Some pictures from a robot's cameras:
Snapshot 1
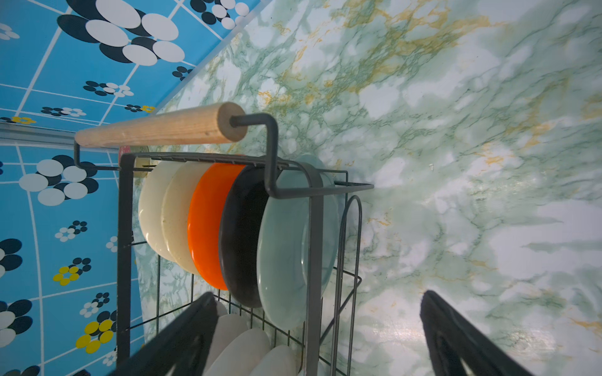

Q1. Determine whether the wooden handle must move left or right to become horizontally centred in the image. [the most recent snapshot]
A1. Right.

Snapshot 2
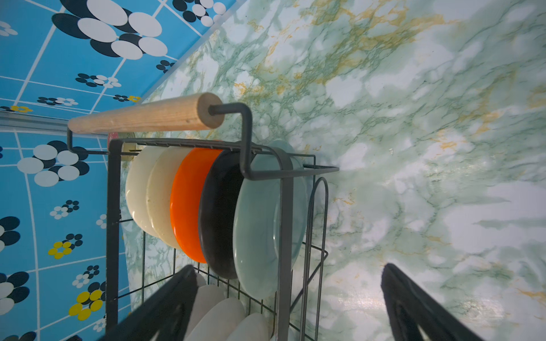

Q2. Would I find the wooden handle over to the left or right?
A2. Left.

